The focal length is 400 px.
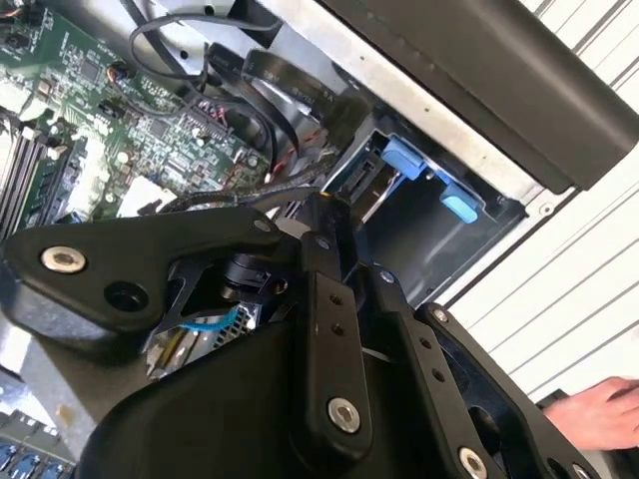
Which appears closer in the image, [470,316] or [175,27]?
[175,27]

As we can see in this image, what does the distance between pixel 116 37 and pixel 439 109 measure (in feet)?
0.847

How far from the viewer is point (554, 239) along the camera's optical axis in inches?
12.99

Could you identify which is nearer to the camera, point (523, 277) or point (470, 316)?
point (523, 277)

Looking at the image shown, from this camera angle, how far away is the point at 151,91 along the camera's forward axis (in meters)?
0.286

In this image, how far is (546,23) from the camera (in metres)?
0.258

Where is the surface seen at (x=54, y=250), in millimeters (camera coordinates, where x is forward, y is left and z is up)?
(71, 48, -2)

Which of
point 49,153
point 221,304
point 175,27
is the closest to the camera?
point 221,304

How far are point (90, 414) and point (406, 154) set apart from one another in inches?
5.22

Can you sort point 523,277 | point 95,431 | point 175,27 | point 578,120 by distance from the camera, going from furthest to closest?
point 523,277
point 175,27
point 578,120
point 95,431

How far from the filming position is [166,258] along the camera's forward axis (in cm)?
8.2

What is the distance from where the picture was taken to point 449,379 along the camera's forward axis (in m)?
0.085

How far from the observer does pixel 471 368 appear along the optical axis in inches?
4.07

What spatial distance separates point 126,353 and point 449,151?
0.121m

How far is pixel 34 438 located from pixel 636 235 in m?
0.533

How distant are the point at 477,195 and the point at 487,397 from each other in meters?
0.091

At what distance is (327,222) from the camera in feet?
0.457

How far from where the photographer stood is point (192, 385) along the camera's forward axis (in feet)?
0.218

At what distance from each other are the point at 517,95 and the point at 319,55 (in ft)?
0.329

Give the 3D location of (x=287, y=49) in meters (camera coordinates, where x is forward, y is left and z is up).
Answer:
(0.194, 0.015, 0.093)

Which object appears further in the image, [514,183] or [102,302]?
[514,183]

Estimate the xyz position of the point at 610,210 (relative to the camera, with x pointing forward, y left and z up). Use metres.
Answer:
(0.313, -0.234, 0.022)

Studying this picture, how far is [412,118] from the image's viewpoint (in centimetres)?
13.7
